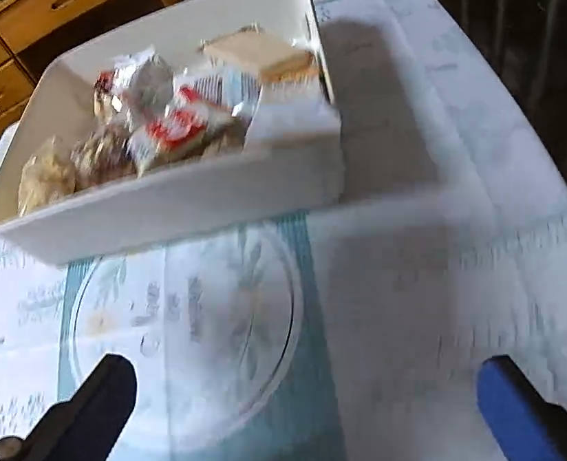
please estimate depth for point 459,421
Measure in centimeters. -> Roughly 22 cm.
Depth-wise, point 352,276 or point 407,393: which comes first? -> Point 407,393.
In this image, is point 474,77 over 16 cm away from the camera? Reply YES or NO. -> YES.
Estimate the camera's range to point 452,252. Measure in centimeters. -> Roughly 27 cm.
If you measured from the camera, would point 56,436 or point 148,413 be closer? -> Point 56,436.
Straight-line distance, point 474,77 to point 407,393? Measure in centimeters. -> Roughly 29 cm.
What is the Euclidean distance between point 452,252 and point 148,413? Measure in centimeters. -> Roughly 24 cm.
